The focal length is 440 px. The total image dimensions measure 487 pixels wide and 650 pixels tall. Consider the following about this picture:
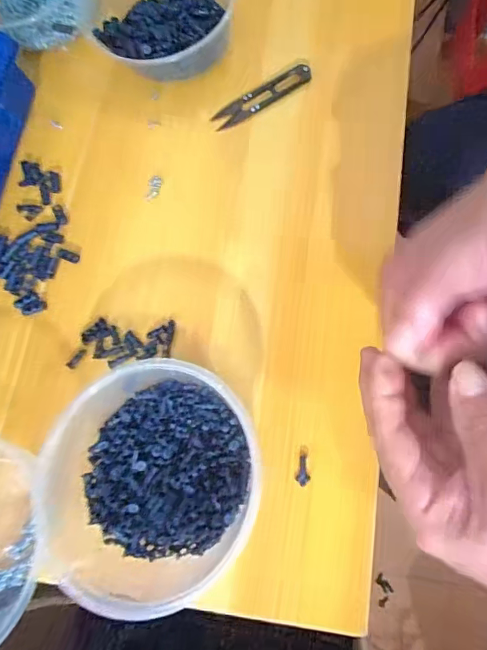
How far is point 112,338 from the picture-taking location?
1.285ft

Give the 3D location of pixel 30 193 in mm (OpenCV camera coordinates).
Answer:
(-184, -127, 424)

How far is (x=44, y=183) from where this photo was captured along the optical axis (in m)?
0.423

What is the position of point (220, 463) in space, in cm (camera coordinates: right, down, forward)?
(-0.9, 9.1, 34.3)

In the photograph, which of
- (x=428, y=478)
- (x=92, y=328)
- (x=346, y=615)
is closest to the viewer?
(x=428, y=478)

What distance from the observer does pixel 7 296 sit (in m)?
0.419

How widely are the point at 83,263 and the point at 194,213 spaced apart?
0.333 ft

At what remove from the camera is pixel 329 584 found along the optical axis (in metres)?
0.353

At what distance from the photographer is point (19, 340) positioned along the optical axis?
1.364ft

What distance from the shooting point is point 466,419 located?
0.669 feet

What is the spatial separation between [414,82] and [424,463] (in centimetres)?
72.6

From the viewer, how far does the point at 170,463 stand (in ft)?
1.158

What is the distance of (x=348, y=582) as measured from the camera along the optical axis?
13.85 inches

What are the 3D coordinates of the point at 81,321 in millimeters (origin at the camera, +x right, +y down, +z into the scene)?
(-127, -12, 402)

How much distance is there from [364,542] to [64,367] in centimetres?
27.4

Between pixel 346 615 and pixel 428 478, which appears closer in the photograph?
pixel 428 478

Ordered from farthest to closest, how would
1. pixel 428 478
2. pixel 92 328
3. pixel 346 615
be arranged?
pixel 92 328 > pixel 346 615 > pixel 428 478

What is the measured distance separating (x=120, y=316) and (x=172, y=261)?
0.199ft

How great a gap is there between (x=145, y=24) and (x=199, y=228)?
7.59 inches

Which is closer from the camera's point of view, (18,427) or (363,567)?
(363,567)

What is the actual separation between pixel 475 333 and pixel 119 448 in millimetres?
259

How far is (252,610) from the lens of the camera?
35.2 centimetres

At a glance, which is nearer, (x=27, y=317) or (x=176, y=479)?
(x=176, y=479)
